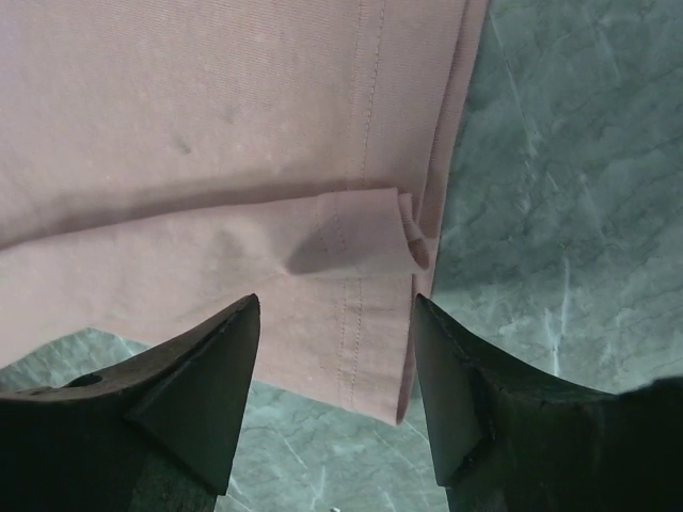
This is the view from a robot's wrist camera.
Query: Which has the lower depth value, point <567, 106> or point <156, 191>?
Result: Point <567, 106>
Query: how far apart point <187, 142> and point <1, 270>
In meters, please.
Result: 0.161 m
Query: please estimate depth for point <205, 400>
In meters, please.
Result: 0.094 m
